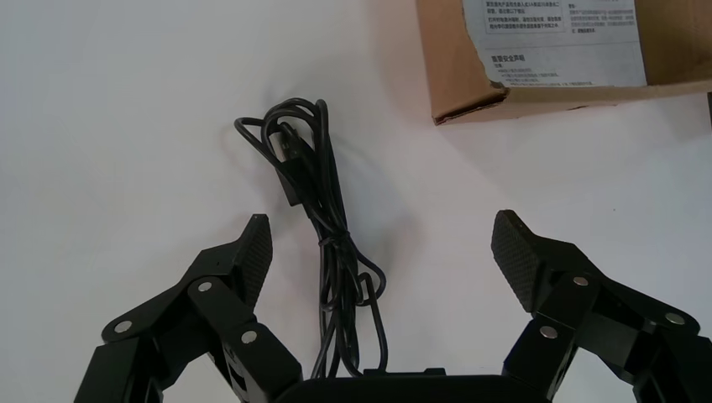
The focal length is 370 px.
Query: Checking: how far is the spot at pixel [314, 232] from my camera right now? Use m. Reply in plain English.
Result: Along the camera's viewing axis, the spot at pixel [314, 232] is 0.180m out.
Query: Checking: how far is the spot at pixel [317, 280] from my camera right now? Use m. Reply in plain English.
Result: Along the camera's viewing axis, the spot at pixel [317, 280] is 0.181m out.
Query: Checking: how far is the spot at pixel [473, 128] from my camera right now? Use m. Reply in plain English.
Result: Along the camera's viewing axis, the spot at pixel [473, 128] is 0.207m out.
